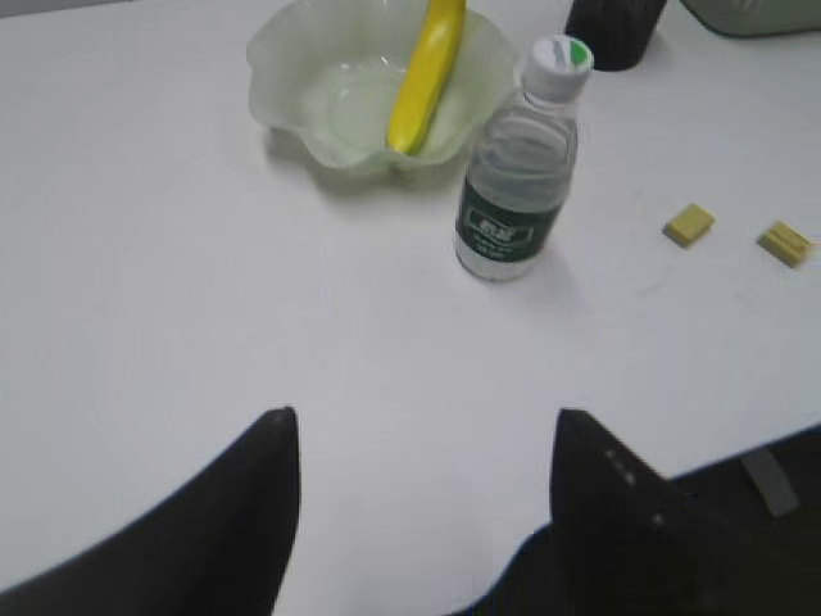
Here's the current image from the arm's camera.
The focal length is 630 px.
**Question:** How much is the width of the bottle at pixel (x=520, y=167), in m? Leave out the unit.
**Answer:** 0.056

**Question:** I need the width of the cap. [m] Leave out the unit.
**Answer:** 0.030

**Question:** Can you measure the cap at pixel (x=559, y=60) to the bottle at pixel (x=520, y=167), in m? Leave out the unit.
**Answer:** 0.061

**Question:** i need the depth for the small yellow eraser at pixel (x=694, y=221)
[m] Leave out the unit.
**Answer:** 0.466

